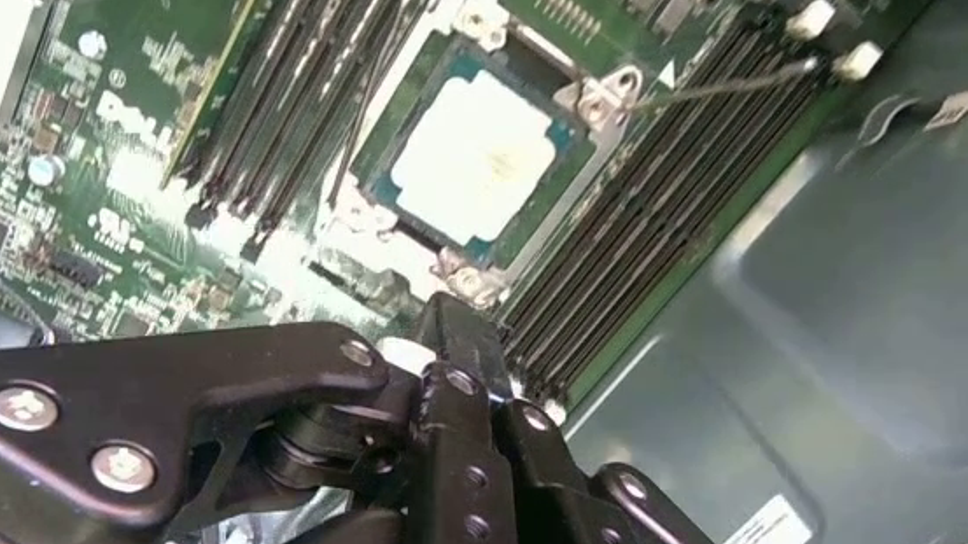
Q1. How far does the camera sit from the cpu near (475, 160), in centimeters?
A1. 22.8

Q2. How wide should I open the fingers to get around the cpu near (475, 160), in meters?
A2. 0.045

